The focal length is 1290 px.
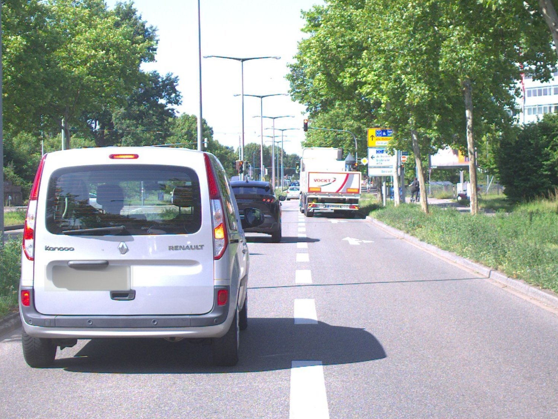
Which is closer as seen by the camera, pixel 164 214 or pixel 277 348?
pixel 164 214

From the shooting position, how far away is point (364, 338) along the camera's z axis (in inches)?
495

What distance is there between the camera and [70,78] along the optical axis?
67253mm

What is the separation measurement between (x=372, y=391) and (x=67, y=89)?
60.8 m

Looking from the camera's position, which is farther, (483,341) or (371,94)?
(371,94)

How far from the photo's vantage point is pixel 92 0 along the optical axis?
7215 centimetres

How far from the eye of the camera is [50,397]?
9049 millimetres

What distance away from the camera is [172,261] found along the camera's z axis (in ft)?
31.7

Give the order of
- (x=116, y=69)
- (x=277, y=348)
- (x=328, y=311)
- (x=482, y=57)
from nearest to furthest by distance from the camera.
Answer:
(x=277, y=348) < (x=328, y=311) < (x=482, y=57) < (x=116, y=69)

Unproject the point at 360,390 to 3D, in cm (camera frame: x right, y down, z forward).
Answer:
(59, 132, 944)

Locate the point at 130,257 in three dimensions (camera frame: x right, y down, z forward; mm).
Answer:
(-1082, 349, 9349)

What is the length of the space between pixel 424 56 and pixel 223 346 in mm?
31765

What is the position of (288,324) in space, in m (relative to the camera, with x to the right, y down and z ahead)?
(0.10, 1.23, 13.84)

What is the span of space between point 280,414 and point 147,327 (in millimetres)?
1369

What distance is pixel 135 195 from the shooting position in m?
9.29

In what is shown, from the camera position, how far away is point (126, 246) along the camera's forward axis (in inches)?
368

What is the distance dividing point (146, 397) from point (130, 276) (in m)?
0.90

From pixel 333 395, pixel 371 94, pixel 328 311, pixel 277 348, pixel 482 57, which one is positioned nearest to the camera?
pixel 333 395

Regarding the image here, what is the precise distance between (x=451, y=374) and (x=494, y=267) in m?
11.7

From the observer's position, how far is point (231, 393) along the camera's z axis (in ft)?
30.9

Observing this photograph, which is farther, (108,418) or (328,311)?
(328,311)

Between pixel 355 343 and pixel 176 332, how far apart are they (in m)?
3.37

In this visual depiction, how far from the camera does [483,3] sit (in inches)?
1068
